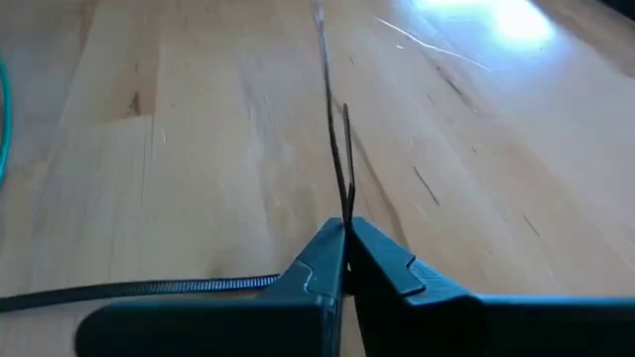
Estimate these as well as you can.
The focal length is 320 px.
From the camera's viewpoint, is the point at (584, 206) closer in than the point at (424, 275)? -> No
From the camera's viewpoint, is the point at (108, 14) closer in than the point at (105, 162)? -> No
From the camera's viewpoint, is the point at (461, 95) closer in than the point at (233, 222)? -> No
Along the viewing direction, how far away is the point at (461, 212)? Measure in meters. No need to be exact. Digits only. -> 0.12
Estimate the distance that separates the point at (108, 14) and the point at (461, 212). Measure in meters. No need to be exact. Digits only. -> 0.24
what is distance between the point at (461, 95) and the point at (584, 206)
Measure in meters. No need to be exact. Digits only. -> 0.07
